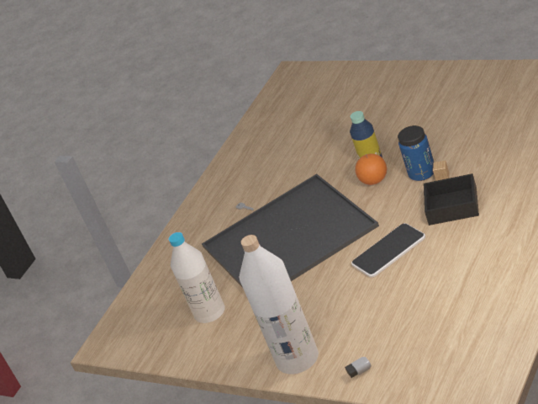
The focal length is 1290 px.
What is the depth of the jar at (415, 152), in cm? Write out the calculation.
Real span ≈ 12.4 cm
Edges: (408, 126), (424, 179)
Span in the image = √((424 - 408)² + (179 - 126)²) = 55 px
Depth = focal length × real span / span in the image = 1290 × 12.4 / 55 = 290.8 cm
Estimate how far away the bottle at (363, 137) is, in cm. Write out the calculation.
Real span ≈ 10.0 cm
Edges: (355, 112), (369, 153)
Span in the image = √((369 - 355)² + (153 - 112)²) = 43 px
Depth = focal length × real span / span in the image = 1290 × 10.0 / 43 = 300.0 cm
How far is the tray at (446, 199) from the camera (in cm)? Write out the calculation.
Real span ≈ 11.7 cm
Edges: (425, 204), (477, 194)
Span in the image = √((477 - 425)² + (204 - 194)²) = 53 px
Depth = focal length × real span / span in the image = 1290 × 11.7 / 53 = 284.8 cm
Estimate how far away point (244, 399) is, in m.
3.805
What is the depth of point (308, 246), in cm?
280.3
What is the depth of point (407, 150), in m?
2.813
